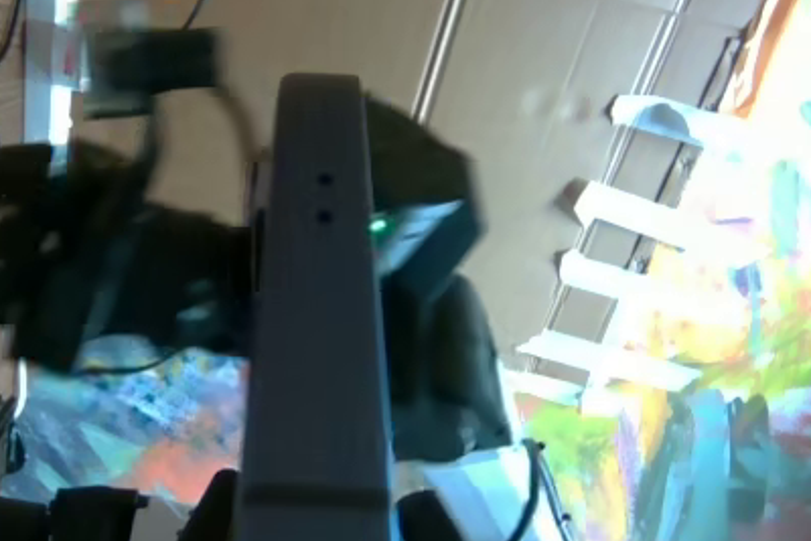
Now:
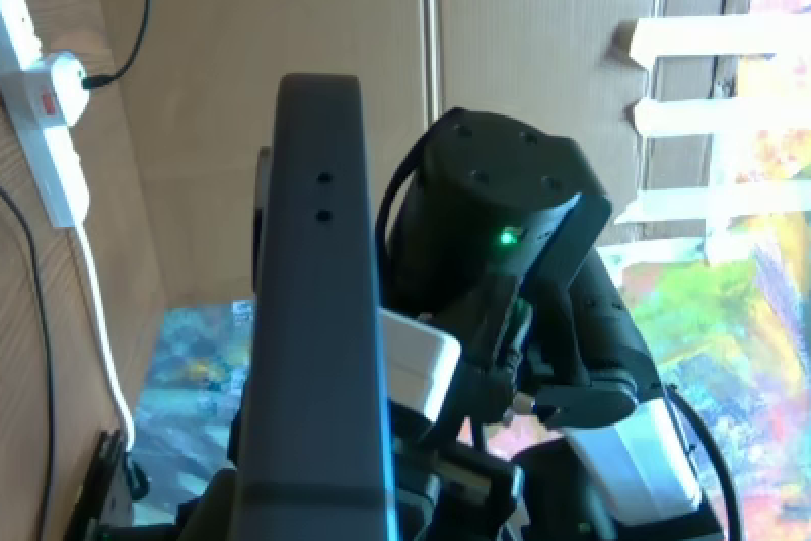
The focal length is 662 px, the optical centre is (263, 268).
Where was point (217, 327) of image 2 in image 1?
hidden
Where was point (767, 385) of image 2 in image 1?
[594, 534]
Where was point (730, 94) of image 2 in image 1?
[642, 271]
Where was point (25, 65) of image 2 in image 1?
[58, 19]
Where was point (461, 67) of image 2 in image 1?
hidden
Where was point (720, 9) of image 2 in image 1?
[656, 196]
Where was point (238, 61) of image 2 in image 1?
[237, 88]
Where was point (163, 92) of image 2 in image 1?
hidden
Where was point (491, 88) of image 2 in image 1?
hidden
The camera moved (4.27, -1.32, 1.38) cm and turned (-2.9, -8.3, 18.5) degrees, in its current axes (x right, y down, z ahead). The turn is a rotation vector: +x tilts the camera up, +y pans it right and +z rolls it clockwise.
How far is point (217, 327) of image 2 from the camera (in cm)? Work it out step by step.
Same point in image 1: hidden, so can't triangulate
Estimated depth ≈ 109.5 cm
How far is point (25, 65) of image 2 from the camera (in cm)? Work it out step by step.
Same point in image 1: (58, 19)
Lens distortion: small
With the camera's turn undone = (58, 19) rotated by (2.9, 8.3, -18.5) degrees = (84, 53)
Disparity in x = 84 − 25 = 59 px
Pixels from centre = 84 − 263 = -179 px
Depth = (focal length × move right − pixels from centre × move ahead) / disparity = (662 × 4.27 − (-179) × 1.38) / 59 = (2826.74 − (-247.02)) / 59 = 3073.76 / 59 = 52.1 cm
